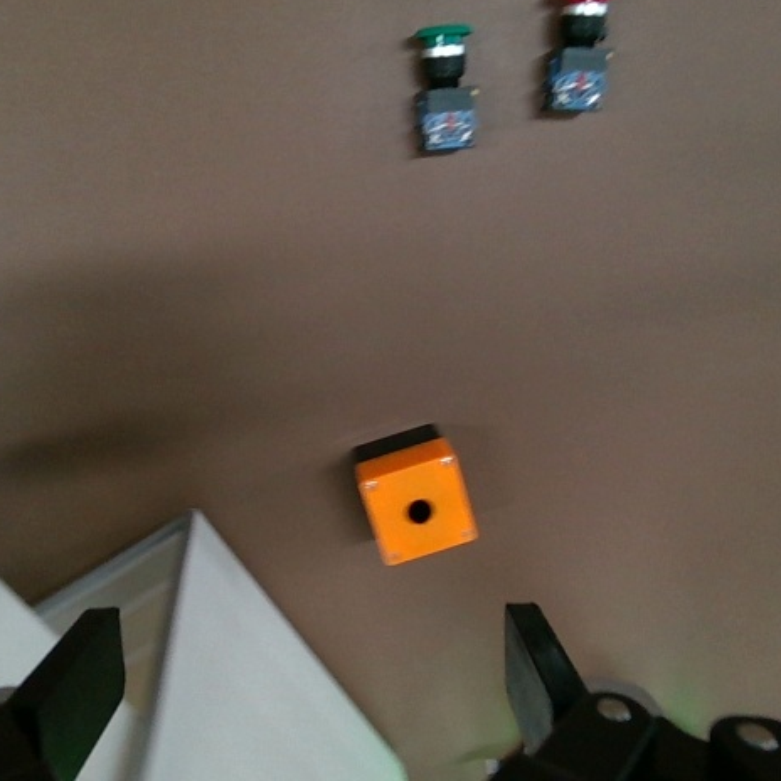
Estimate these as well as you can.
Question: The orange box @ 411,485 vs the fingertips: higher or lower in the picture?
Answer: higher

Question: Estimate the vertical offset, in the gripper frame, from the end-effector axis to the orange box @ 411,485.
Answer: down 0.057 m

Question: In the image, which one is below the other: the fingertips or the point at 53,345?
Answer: the fingertips

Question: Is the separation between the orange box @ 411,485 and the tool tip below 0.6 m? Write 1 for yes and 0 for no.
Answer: 1

